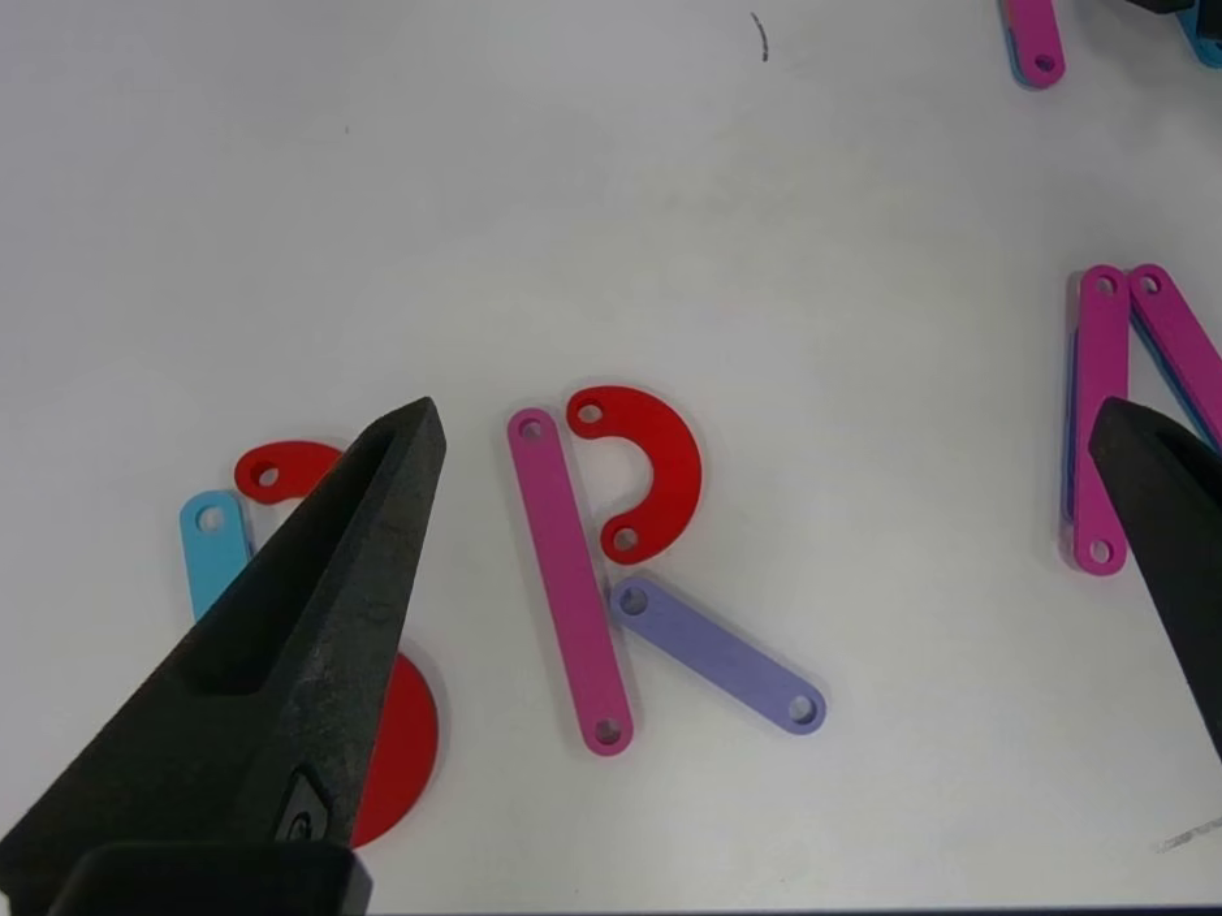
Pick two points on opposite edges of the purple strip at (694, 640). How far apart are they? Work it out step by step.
Real size: about 8.9 cm
Edge pixels: (613, 588), (821, 721)
Apparent size = sqrt((821 - 613)^2 + (721 - 588)^2) = 247 px
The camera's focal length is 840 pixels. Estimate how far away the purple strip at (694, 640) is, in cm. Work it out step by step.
Depth = focal length * real size / apparent size = 840 * 8.9 / 247 = 30.3 cm
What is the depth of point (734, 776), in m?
0.295
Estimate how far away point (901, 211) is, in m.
0.362
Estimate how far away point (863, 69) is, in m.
0.381
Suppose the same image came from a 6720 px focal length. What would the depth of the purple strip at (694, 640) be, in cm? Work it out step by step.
Depth = focal length * real size / apparent size = 6720 * 8.9 / 247 = 242.1 cm
